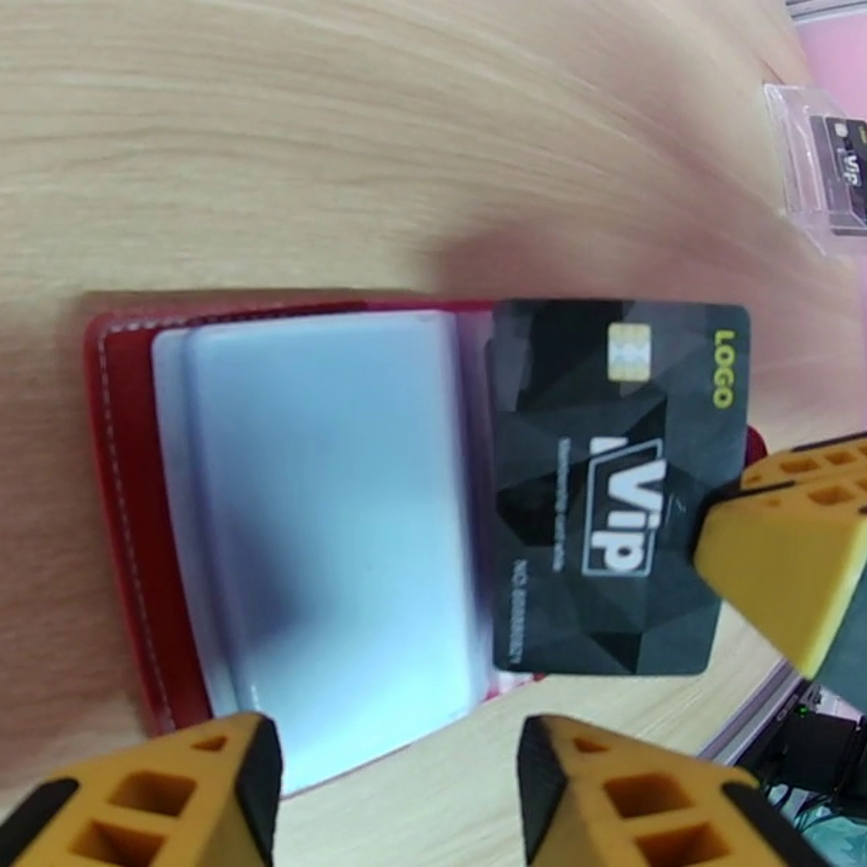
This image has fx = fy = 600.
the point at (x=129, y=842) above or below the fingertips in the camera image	below
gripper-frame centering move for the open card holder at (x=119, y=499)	left 5 centimeters, up 3 centimeters
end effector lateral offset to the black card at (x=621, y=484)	right 5 centimeters
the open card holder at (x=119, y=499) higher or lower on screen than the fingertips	higher
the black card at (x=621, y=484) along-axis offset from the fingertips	4 centimeters
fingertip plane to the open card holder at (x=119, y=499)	2 centimeters
